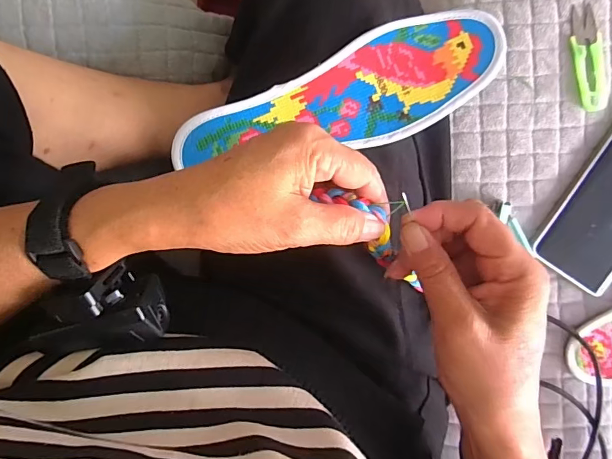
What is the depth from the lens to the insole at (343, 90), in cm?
31.2
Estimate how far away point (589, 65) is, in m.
0.373
